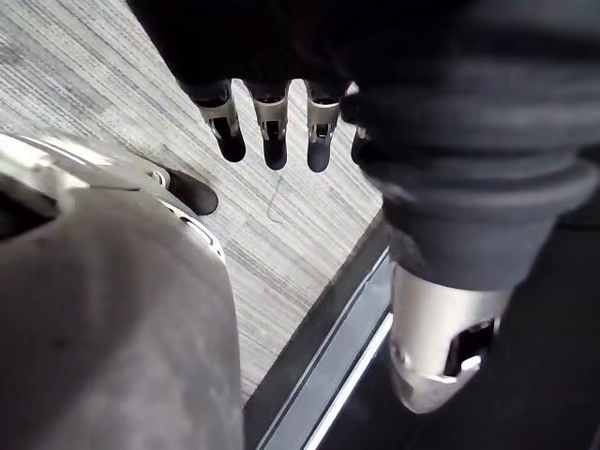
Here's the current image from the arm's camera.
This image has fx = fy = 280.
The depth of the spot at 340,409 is 56.7 centimetres.
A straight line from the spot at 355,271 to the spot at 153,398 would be 59.2 centimetres long.
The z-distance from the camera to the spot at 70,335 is 7.3 centimetres.
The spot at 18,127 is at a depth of 45.6 centimetres.
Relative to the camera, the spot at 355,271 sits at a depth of 65.0 centimetres.
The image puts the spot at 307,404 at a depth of 54.3 centimetres.
